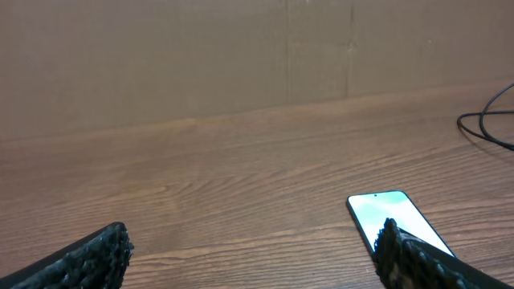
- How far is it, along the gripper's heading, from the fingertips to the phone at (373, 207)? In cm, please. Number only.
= 17.9
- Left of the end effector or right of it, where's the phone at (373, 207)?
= right
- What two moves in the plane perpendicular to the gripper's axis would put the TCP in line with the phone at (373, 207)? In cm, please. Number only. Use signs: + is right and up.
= (14.1, -13.4)
